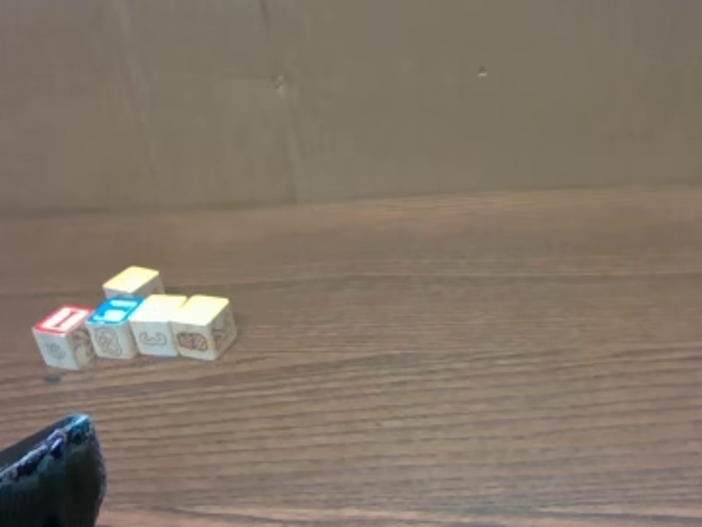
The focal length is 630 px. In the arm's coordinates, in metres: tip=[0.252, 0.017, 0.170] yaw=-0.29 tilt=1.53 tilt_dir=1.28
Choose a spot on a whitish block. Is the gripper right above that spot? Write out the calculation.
Whitish block: at (61, 332)
Going straight down, the gripper lands: below the image
Offset right in the image ≈ -0.240 m
Offset up in the image ≈ 0.266 m
Image right, in the arm's axes = (cos(yaw), sin(yaw)) = (cos(-0.29), sin(-0.29)) = (0.958, -0.286)
Image up, in the arm's axes = (-sin(yaw), cos(yaw)) = (0.286, 0.958)
Move = offset right × image right + offset up × image up = -0.240 × (0.958, -0.286) + 0.266 × (0.286, 0.958) = (-0.154, 0.323) m
Target = tip + move = (0.252, 0.017) + (-0.154, 0.323) = (0.098, 0.340) m
Length of the move = √((-0.154)² + 0.323²) = 0.358 m
Lined up (within 0.02 m)? 0.358 ≥ 0.02, so no
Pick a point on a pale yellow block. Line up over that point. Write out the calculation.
Pale yellow block: at (138, 281)
Going straight down, the gripper lands: below the image
Offset right in the image ≈ -0.210 m
Offset up in the image ≈ 0.325 m
Image right, in the arm's axes = (cos(yaw), sin(yaw)) = (cos(-0.29), sin(-0.29)) = (0.958, -0.286)
Image up, in the arm's axes = (-sin(yaw), cos(yaw)) = (0.286, 0.958)
Move = offset right × image right + offset up × image up = -0.210 × (0.958, -0.286) + 0.325 × (0.286, 0.958) = (-0.108, 0.371) m
Target = tip + move = (0.252, 0.017) + (-0.108, 0.371) = (0.144, 0.388) m
Length of the move = √((-0.108)² + 0.371²) = 0.386 m
Lined up before the move (within 0.02 m)? 0.386 ≥ 0.02, so no
